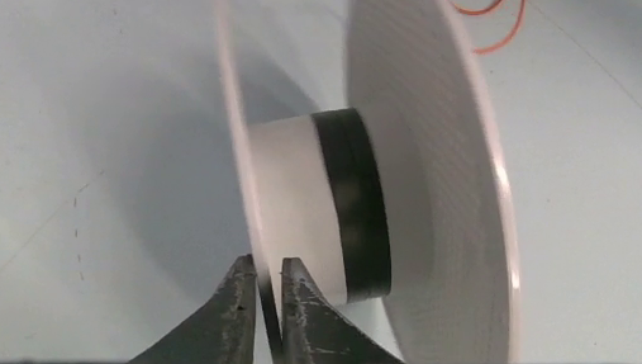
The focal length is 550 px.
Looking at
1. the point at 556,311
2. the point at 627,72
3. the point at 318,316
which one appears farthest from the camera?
the point at 627,72

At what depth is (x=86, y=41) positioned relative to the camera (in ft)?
1.143

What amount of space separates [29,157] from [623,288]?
0.372 meters

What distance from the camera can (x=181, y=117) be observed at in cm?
34.2

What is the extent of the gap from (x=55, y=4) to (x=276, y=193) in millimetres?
255

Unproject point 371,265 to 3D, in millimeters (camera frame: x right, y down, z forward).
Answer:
(18, 31, 205)

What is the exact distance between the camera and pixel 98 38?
34.9cm

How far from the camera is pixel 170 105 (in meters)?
0.343

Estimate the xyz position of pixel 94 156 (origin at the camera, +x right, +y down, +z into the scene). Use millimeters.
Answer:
(-143, -16, 333)

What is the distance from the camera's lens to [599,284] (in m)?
0.336

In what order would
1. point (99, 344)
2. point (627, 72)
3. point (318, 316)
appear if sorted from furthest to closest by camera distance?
1. point (627, 72)
2. point (99, 344)
3. point (318, 316)

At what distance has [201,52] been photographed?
35.1cm

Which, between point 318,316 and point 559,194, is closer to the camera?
point 318,316

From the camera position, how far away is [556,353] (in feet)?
1.074

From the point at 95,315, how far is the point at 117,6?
0.656ft

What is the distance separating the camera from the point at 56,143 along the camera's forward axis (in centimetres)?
33.3

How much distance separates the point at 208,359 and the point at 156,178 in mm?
272

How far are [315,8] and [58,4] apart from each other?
0.171 m

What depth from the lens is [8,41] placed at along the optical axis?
34.6 cm

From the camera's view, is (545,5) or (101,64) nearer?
(101,64)

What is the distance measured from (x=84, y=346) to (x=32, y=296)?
0.147 feet

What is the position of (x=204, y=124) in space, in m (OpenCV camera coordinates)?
(-0.074, -0.036, 0.341)
